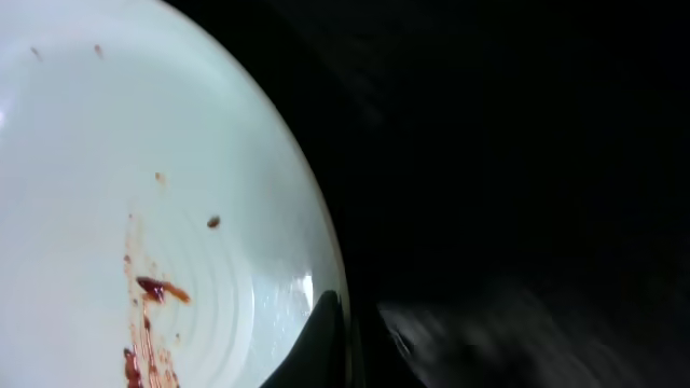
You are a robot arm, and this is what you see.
Locate the plate and estimate the distance from the camera (m).
Answer: (128, 184), 0.108 meters
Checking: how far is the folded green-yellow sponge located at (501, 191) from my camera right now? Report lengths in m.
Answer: There isn't a folded green-yellow sponge in this view.
Measure how far the spot at (275, 238) and the spot at (216, 253) are from each other. Report lengths in m.
Answer: The Euclidean distance from the spot at (275, 238) to the spot at (216, 253) measures 0.020 meters.
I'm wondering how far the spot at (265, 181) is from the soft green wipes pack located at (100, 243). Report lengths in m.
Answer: I don't see a soft green wipes pack.
